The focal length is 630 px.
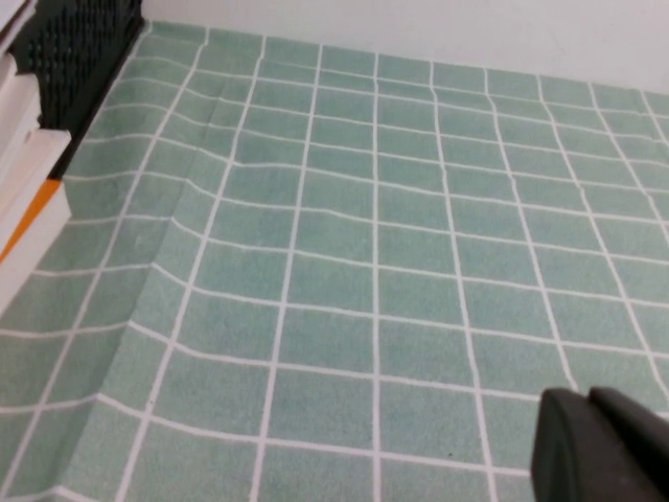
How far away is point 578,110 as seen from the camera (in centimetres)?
48.4

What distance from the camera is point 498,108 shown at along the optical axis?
0.469 m

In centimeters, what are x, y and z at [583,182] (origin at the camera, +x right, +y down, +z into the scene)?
(16.7, -4.9, 41.2)

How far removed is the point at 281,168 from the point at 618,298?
0.197 meters

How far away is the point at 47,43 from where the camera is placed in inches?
11.84

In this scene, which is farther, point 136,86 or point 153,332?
point 136,86

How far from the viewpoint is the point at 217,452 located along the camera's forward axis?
234 mm

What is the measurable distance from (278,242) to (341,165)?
84 mm

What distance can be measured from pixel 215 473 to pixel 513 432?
0.121m

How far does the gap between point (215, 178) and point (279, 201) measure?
0.040 metres

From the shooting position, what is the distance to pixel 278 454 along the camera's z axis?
0.237 metres

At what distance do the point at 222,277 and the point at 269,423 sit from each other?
0.267 ft

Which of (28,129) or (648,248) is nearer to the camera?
(28,129)

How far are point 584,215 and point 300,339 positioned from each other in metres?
0.207

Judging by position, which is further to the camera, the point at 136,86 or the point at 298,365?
the point at 136,86

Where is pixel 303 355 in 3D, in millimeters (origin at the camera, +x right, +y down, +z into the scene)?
(-10, 42, 273)

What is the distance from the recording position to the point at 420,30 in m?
0.499

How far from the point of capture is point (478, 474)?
243 millimetres

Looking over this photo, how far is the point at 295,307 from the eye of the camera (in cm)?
29.3

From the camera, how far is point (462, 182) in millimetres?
391

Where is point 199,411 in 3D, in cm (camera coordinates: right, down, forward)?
(-4.9, 5.9, 24.5)
